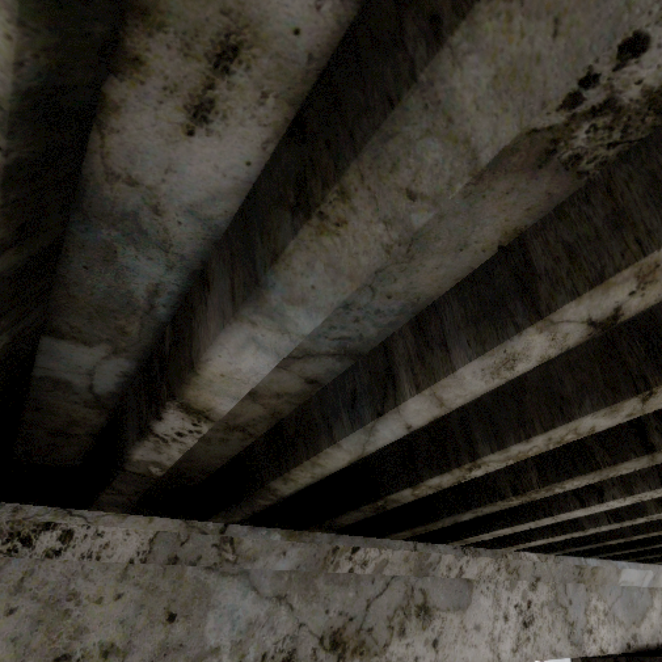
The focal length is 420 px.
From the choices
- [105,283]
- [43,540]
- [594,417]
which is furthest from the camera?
[594,417]

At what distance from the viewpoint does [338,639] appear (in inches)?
60.9

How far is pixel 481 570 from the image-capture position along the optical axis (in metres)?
1.93

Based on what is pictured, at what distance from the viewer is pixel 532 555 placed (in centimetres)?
210

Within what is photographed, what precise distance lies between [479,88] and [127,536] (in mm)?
1356

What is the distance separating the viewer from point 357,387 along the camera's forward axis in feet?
4.08

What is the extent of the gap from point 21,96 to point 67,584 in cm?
122

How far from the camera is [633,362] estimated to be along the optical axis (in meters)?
1.14

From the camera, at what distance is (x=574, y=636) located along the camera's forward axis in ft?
7.27

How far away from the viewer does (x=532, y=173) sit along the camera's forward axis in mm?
746

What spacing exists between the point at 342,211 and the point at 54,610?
1.28m

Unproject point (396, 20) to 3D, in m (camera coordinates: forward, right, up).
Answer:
(0.47, 0.08, 0.37)

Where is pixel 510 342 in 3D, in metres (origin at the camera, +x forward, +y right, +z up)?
(0.90, 0.38, -0.02)

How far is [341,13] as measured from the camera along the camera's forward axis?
53 centimetres

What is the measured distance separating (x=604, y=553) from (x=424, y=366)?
3424 millimetres

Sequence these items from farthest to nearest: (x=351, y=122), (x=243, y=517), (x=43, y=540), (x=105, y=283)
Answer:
(x=243, y=517), (x=43, y=540), (x=105, y=283), (x=351, y=122)

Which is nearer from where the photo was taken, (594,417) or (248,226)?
(248,226)

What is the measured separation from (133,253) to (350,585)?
1.40 metres

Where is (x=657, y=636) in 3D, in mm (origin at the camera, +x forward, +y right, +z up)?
(2608, 1908, -1769)

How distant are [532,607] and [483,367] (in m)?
1.75

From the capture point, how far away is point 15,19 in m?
0.39

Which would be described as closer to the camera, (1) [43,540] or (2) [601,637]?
(1) [43,540]

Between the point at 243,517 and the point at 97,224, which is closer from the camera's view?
the point at 97,224
